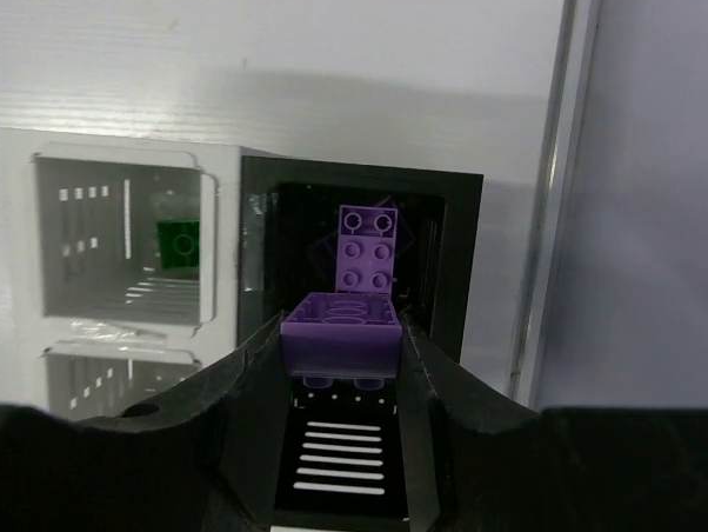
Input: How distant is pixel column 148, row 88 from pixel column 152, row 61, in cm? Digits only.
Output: 1.8
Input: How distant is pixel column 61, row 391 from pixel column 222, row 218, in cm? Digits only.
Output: 12.7
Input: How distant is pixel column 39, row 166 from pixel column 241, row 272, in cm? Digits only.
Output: 10.1
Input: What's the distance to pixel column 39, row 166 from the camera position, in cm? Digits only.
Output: 20.6
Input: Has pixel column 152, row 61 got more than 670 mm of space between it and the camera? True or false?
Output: false
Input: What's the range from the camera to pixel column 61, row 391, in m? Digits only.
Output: 0.236
